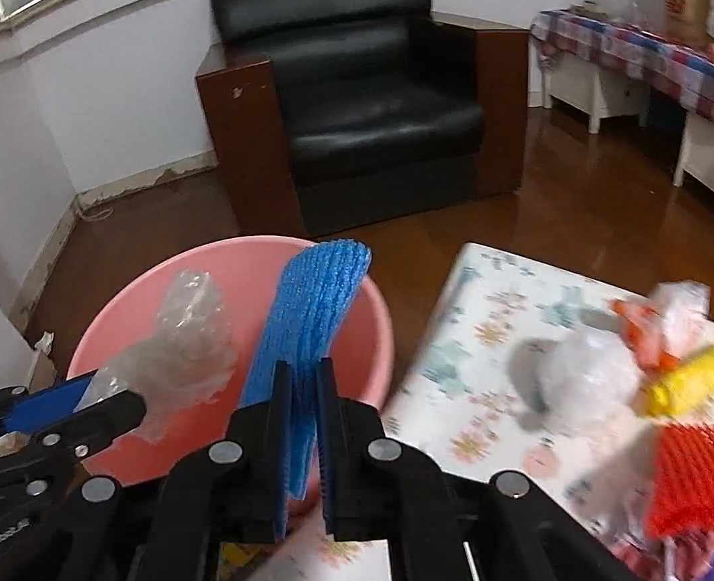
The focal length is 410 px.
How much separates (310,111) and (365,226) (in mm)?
367

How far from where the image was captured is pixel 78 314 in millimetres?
1050

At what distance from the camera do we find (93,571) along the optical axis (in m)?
0.043

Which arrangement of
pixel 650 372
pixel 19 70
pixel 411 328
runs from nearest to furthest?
1. pixel 650 372
2. pixel 411 328
3. pixel 19 70

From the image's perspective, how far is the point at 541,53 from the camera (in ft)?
5.439

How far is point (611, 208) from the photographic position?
118.4cm

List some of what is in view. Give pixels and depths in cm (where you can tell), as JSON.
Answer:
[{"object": "flat blue foam net sleeve", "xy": [318, 310]}, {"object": "black leather armchair", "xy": [361, 83], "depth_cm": 120.3}, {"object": "yellow foam net roll", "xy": [698, 378]}, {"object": "brown wooden floor", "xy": [441, 230], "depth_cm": 116.7}, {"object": "red foam net sleeve", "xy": [705, 471]}]

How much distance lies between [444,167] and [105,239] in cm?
122.8

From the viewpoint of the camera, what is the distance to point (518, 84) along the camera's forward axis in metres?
0.989

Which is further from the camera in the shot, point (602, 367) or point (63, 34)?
point (63, 34)

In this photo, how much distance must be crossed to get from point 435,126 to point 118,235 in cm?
118.0

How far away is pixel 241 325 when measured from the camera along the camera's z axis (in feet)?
1.187

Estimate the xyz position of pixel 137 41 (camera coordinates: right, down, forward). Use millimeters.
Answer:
(-825, -968, 1210)

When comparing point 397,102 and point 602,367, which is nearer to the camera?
point 602,367

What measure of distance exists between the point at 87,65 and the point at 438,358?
1.726 m

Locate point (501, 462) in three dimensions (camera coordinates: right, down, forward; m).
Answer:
(0.085, 0.098, 0.210)

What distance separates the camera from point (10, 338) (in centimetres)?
73.6

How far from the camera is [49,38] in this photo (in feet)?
3.399
